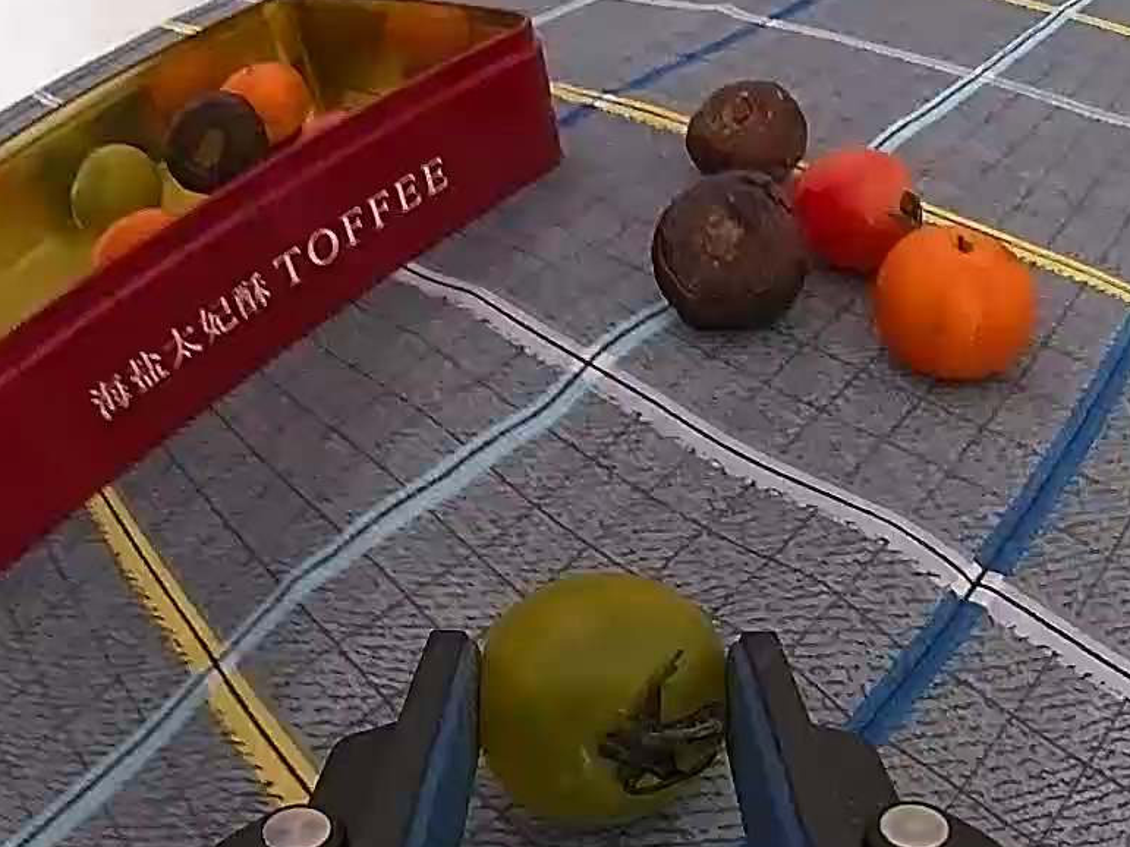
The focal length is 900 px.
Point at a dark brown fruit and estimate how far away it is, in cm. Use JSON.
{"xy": [733, 261], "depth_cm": 20.5}
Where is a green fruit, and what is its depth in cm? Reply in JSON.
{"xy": [603, 690], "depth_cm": 11.0}
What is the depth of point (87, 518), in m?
0.201
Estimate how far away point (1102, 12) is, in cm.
35.8
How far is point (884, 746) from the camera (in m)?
0.136
